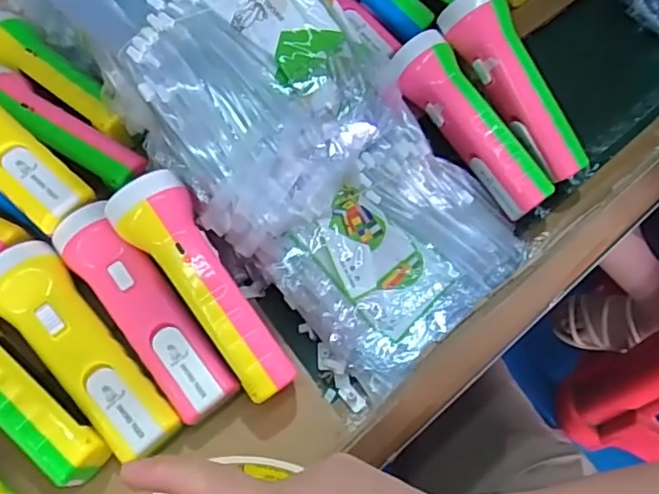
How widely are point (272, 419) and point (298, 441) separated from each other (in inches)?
0.92

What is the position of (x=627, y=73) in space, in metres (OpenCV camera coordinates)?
(0.283, -0.165, 0.540)

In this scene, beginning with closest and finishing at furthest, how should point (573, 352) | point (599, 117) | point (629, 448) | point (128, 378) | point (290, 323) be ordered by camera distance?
point (128, 378)
point (290, 323)
point (599, 117)
point (629, 448)
point (573, 352)

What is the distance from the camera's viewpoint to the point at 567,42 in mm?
557

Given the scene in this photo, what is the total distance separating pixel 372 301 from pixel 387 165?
98 millimetres

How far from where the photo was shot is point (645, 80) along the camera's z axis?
0.535m

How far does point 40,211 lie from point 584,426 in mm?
1119

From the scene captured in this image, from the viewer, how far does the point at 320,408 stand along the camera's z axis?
15.55 inches

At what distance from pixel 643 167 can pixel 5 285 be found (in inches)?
18.56

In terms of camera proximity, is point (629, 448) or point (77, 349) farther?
point (629, 448)

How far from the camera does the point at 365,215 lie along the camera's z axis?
1.350ft

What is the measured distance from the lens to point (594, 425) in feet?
3.747

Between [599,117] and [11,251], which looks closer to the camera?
[11,251]

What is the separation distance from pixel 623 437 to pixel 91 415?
3.428 feet

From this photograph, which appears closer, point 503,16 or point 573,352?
point 503,16

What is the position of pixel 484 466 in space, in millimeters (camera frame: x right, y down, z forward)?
(153, 216, 564)

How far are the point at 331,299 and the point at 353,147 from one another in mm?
106

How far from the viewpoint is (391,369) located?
0.391m

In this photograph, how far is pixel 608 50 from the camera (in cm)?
55.4

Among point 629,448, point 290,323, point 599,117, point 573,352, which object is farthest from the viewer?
point 573,352

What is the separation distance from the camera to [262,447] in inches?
15.26

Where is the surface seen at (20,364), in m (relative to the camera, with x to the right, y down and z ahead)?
(-0.196, 0.075, 0.376)

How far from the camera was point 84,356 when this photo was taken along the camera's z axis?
38.1cm
